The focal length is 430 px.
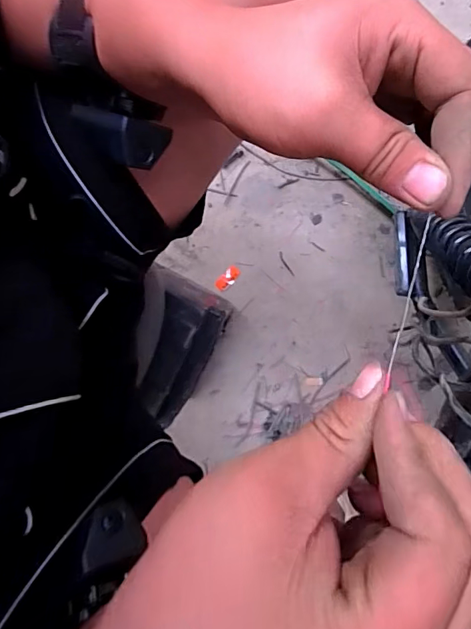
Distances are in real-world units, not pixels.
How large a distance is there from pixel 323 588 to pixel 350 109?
0.462ft

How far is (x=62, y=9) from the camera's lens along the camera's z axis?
216 mm

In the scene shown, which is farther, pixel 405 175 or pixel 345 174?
pixel 345 174

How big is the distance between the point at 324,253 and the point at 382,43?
0.671m

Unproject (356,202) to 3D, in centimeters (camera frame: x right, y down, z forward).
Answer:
(22.9, -21.8, 75.9)

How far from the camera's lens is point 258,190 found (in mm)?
801

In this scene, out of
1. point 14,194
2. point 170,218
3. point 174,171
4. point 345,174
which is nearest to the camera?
point 14,194

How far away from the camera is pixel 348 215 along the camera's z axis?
2.510 feet

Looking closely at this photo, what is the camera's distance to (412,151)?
0.450 feet

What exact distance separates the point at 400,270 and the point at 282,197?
35.2 cm

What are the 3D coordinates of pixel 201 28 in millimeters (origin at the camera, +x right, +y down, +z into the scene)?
(-16, -122, 162)

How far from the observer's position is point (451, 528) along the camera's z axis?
13.7cm

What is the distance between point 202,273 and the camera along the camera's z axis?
843 mm

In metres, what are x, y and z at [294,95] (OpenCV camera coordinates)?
(0.019, -0.074, 0.129)

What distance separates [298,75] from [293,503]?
0.453 feet

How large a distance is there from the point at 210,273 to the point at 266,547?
70.6 cm

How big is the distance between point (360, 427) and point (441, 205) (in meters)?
0.085

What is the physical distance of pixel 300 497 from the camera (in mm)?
156

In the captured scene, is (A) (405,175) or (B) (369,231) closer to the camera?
(A) (405,175)

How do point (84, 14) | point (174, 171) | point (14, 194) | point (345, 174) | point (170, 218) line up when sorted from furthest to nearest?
point (345, 174)
point (170, 218)
point (174, 171)
point (14, 194)
point (84, 14)

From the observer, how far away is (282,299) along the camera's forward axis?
0.813 m

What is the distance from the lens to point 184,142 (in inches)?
13.42

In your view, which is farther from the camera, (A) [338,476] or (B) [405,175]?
(A) [338,476]
